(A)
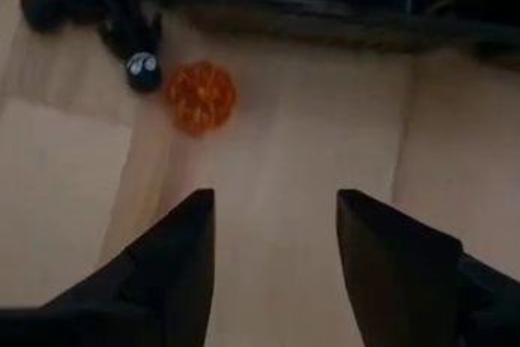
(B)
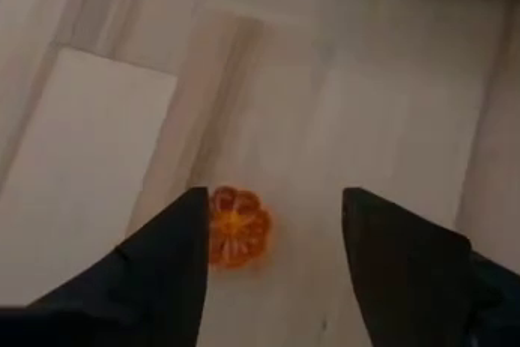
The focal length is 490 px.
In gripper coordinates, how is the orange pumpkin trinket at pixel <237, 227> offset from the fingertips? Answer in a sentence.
12 millimeters left, 20 millimeters down and 27 millimeters forward to get there.
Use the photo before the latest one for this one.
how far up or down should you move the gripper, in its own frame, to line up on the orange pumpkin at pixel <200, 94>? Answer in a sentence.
The orange pumpkin at pixel <200, 94> is 10 millimeters up.
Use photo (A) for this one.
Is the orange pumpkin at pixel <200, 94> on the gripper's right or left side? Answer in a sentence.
Pretty sure it's left.
